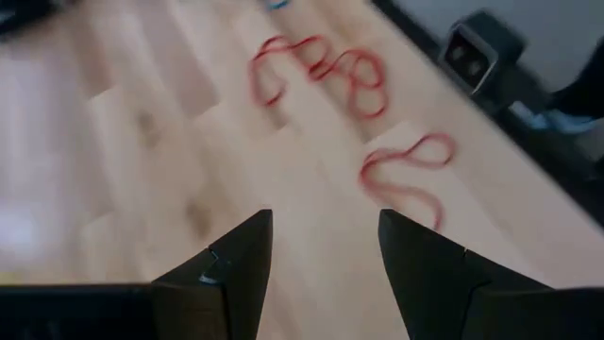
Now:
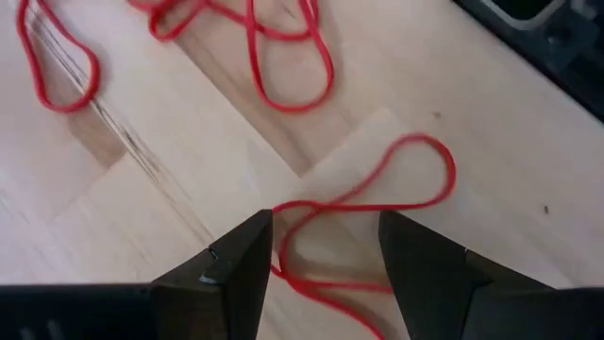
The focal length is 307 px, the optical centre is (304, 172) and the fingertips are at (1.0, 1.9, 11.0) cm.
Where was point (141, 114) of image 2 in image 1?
[296, 110]
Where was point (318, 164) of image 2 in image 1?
[372, 141]
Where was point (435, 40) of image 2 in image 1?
[436, 94]
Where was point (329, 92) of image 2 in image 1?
[383, 110]
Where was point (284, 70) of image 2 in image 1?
[363, 99]
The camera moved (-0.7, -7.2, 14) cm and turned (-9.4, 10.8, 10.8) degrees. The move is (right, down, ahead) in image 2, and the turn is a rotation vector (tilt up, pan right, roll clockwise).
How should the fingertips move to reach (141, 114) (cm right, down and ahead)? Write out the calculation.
Same point in image 1: (296, 110)
Lens distortion: small
With the camera's turn undone = (296, 110) rotated by (9.4, -10.8, -10.8) degrees = (218, 61)
Parallax in x = 218 - 141 = 77 px
Pixels from centre = 218 - 304 = -86 px
Depth = (focal length * move right - pixels from centre * move ahead) / parallax = (307 * (-0.7) - (-86) * 14) / 77 = (-214.9 - (-1204)) / 77 = 989.1 / 77 = 12.8 cm
Right of the camera = (x - centre x) * depth / focal length = (141 - 304) * 12.8 / 307 = -6.8 cm
Down from the camera = (y - centre y) * depth / focal length = (114 - 172) * 12.8 / 307 = -2.4 cm
Offset = (right, down, depth) - fingertips = (-6.8, -2.4, 12.8) - (1.0, 1.9, 11.0) = (-7.8, -4.3, 1.8) cm
If I closed now, would that point be between the fingertips? no
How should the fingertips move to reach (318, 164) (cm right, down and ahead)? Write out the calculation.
Same point in image 1: (372, 141)
Lens distortion: small
With the camera's turn undone = (372, 141) rotated by (9.4, -10.8, -10.8) degrees = (303, 83)
Parallax in y = 83 - 164 = -81 px
Pixels from centre = 83 - 172 = -89 px
Depth = (focal length * move down - pixels from centre * move ahead) / parallax = (307 * (-7.2) - (-89) * 14) / (-81) = (-2210.4 - (-1246)) / (-81) = -964.4 / (-81) = 11.9 cm
Right of the camera = (x - centre x) * depth / focal length = (318 - 304) * 11.9 / 307 = 0.5 cm
Down from the camera = (y - centre y) * depth / focal length = (164 - 172) * 11.9 / 307 = -0.3 cm
Offset = (right, down, depth) - fingertips = (0.5, -0.3, 11.9) - (1.0, 1.9, 11.0) = (-0.5, -2.2, 0.9) cm
If I closed now, would that point be between the fingertips? no
